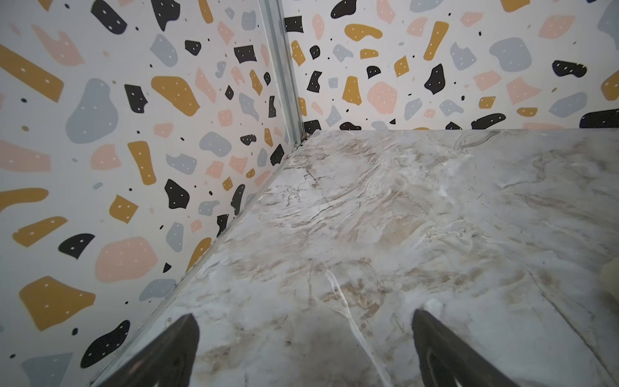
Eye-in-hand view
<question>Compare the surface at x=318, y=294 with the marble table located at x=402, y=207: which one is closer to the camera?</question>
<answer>surface at x=318, y=294</answer>
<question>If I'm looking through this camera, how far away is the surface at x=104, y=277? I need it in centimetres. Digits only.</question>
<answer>23.7</answer>
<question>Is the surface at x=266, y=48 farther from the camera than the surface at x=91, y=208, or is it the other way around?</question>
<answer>surface at x=266, y=48</answer>
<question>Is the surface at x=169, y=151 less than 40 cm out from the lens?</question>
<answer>yes</answer>
